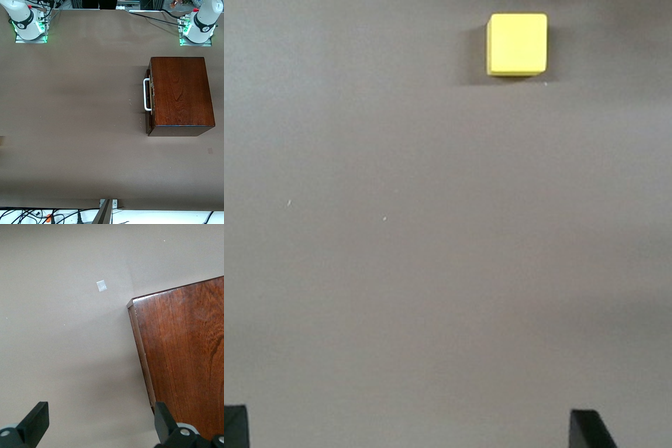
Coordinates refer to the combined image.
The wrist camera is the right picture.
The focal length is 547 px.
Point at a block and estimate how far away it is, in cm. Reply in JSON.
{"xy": [517, 44], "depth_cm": 47.9}
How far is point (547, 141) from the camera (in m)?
0.546
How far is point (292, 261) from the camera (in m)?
0.566
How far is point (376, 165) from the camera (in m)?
0.549
